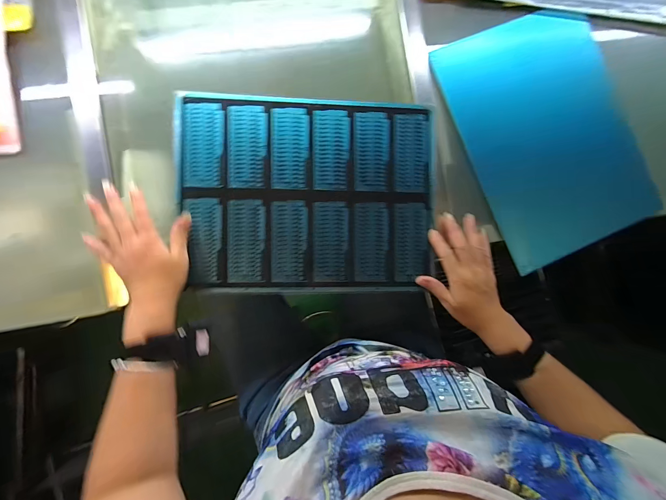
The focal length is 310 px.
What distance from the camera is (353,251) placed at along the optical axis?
480 mm

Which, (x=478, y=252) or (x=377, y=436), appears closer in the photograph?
(x=377, y=436)

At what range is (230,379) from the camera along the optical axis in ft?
1.908

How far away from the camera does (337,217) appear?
0.476 metres

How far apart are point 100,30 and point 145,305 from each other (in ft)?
1.348

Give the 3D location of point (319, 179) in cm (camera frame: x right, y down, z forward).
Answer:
(-2.1, -11.0, 47.6)

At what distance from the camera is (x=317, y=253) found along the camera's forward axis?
1.553ft

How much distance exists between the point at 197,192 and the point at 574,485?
505mm

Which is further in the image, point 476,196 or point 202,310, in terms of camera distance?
point 202,310

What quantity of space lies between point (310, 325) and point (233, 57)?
85.6 centimetres

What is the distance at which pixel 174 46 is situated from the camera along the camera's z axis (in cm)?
45.2

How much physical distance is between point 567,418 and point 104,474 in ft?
1.707

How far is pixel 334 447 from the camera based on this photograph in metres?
0.229

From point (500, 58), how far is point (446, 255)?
1.227 feet

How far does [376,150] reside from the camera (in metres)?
0.486

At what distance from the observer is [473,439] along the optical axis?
24.0 cm

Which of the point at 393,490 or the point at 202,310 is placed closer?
the point at 393,490

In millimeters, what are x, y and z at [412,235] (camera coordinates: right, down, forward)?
(127, -22, 487)

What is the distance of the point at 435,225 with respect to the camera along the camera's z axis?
1.624ft

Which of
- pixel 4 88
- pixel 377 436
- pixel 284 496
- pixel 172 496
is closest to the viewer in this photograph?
pixel 284 496

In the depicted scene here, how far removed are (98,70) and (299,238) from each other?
378mm

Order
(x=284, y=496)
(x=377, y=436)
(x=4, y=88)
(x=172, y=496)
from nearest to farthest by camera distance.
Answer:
1. (x=284, y=496)
2. (x=377, y=436)
3. (x=172, y=496)
4. (x=4, y=88)

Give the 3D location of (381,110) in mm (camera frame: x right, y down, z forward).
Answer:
(78, -220, 484)
